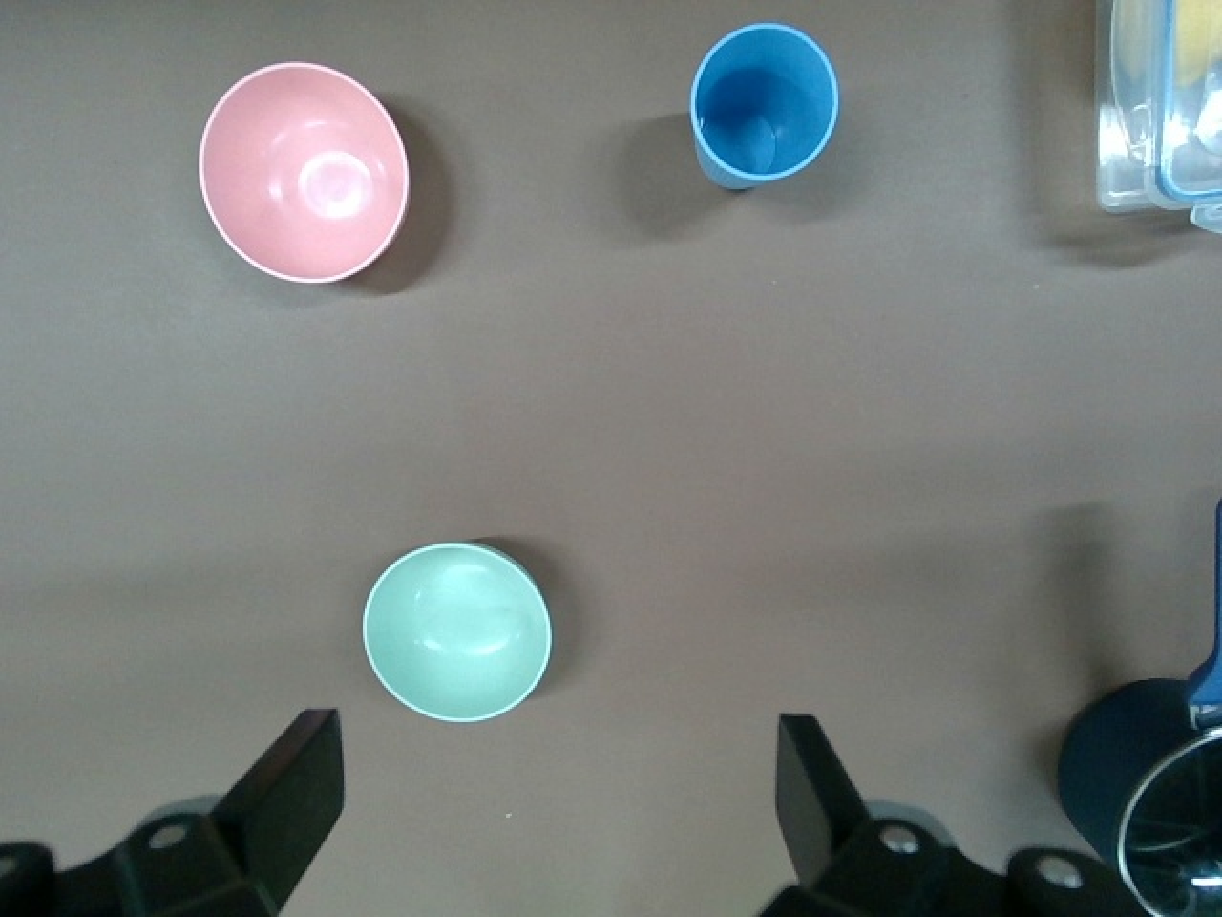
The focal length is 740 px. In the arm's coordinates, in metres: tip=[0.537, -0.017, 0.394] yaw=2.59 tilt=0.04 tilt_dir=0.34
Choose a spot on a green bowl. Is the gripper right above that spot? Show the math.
Green bowl: pixel (455, 612)
Going straight down, the gripper lands at: (610, 462)
Error right in the picture: about -0.122 m
Error up in the picture: about -0.117 m
Picture right, in the arm's axes = (cos(yaw), sin(yaw)) = (cos(2.59), sin(2.59)) = (-0.852, 0.524)
Picture up, in the arm's axes = (-sin(yaw), cos(yaw)) = (-0.524, -0.852)
Move = error right * picture right + error up * picture up = -0.122 * (-0.852, 0.524) + (-0.117) * (-0.524, -0.852) = (0.165, 0.036) m
Target = tip + move = (0.537, -0.017) + (0.165, 0.036) = (0.702, 0.019) m
Distance to move = sqrt(0.165^2 + 0.036^2) = 0.169 m
Lined up (within 0.02 m)? 0.169 >= 0.02, so no
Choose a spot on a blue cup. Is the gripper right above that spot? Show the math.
Blue cup: pixel (766, 90)
Going straight down, the gripper lands at: (610, 462)
Error right in the picture: about 0.106 m
Error up in the picture: about 0.250 m
Picture right, in the arm's axes = (cos(yaw), sin(yaw)) = (cos(2.59), sin(2.59)) = (-0.852, 0.524)
Picture up, in the arm's axes = (-sin(yaw), cos(yaw)) = (-0.524, -0.852)
Move = error right * picture right + error up * picture up = 0.106 * (-0.852, 0.524) + 0.250 * (-0.524, -0.852) = (-0.221, -0.157) m
Target = tip + move = (0.537, -0.017) + (-0.221, -0.157) = (0.316, -0.174) m
Distance to move = sqrt((-0.221)^2 + (-0.157)^2) = 0.271 m
Lined up (within 0.02 m)? 0.271 >= 0.02, so no
